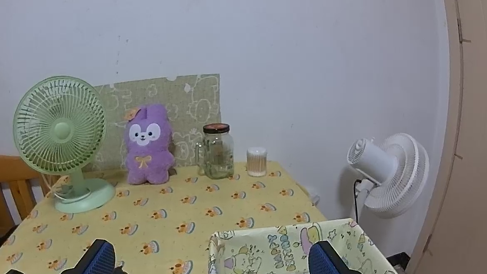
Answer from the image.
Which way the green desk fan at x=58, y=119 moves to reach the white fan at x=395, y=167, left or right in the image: right.
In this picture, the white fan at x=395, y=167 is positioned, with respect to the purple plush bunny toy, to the right.
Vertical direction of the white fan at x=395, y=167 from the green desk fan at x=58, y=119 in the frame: down
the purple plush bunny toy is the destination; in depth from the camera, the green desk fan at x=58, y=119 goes farther
